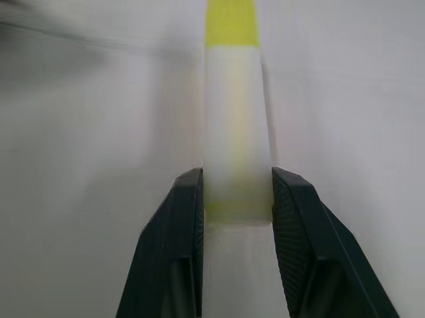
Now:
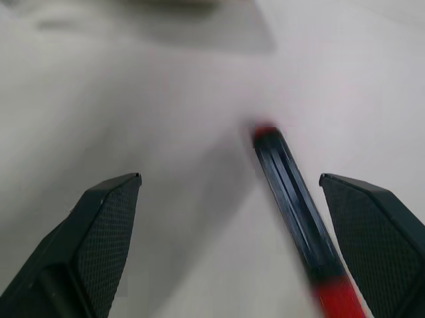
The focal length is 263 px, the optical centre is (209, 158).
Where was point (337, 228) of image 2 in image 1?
on the gripper
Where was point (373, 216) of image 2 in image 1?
on the gripper
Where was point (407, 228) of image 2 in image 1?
on the gripper
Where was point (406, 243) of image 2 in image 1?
on the gripper
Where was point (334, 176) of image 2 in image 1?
on the gripper
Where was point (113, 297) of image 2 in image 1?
on the gripper
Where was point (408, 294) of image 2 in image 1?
on the gripper
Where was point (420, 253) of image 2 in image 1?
on the gripper
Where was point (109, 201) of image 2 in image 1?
on the gripper
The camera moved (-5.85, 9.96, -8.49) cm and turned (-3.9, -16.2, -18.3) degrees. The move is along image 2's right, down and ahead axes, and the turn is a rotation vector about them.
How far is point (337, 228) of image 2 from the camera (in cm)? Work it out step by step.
In image 1: it moves with the camera, so can't triangulate
Estimated depth ~ 9.1 cm
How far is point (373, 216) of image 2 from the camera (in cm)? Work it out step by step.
In image 1: it moves with the camera, so can't triangulate
Estimated depth ~ 7.0 cm
